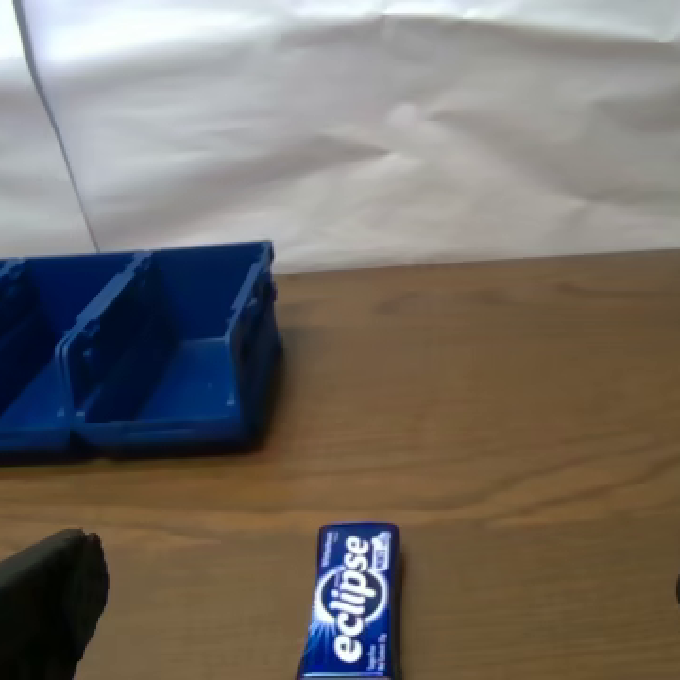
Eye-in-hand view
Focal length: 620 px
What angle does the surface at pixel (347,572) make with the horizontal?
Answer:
About 0 degrees.
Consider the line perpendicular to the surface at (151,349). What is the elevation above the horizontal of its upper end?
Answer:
About 0 degrees.
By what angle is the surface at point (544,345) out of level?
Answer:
About 0 degrees.
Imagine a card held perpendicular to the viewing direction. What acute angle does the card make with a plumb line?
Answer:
About 30 degrees.
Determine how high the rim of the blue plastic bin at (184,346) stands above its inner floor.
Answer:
About 0.079 metres.
